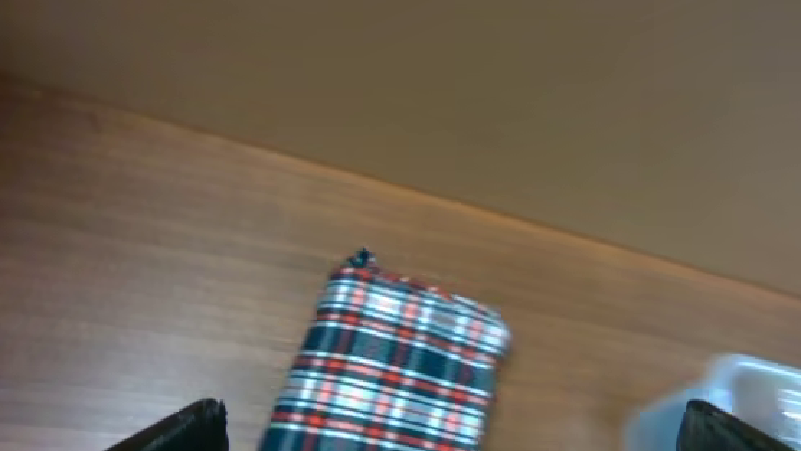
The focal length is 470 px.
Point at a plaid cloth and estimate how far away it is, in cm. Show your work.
Position in the image: (391, 401)
Endpoints: (287, 377), (486, 427)
Size in pixels = √((486 - 287)² + (427 - 377)²) = 205 px
True size ≈ 14.6 cm
Depth = focal length × true size / size in pixels = 470 × 14.6 / 205 = 33.5 cm
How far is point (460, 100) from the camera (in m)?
0.35
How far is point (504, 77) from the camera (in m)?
0.33
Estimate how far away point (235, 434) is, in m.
0.34
